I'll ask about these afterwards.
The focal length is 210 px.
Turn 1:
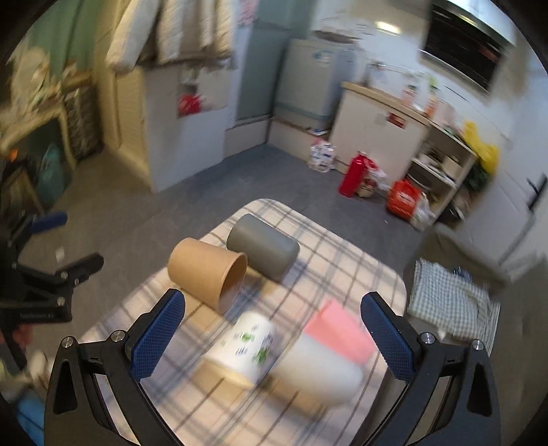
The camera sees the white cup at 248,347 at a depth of 20.5 cm.
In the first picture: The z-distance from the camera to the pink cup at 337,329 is 23.9 cm.
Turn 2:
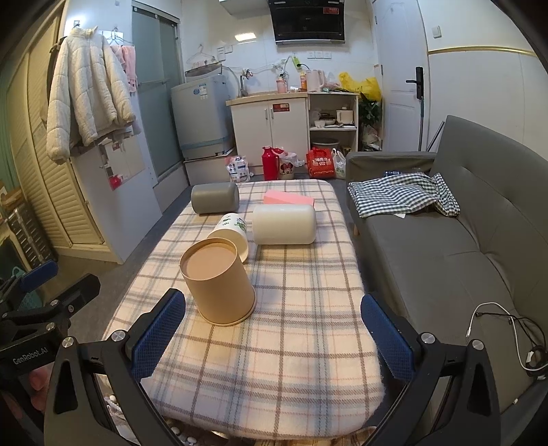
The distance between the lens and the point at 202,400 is 16.8 cm.
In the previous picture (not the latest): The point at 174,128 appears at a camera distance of 102.1 cm.
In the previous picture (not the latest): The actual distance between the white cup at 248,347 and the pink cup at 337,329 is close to 11.4 cm.
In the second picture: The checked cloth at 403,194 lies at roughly 80.2 cm from the camera.
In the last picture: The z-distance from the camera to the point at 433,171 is 89.0 cm.
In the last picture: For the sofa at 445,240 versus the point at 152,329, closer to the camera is the point at 152,329.
